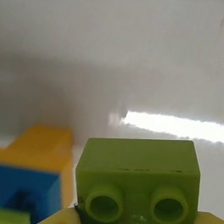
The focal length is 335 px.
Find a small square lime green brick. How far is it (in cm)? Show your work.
Position in the image: (137, 188)
Edges: (77, 203), (196, 207)
Span in the image = √((196 − 77)² + (207 − 203)²) = 119 px
True span ≈ 3.1 cm
Depth = focal length × true span ÷ span in the image = 335 × 3.1 ÷ 119 = 8.7 cm
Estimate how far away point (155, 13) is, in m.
0.205
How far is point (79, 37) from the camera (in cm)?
22.2
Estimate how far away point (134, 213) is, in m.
0.088
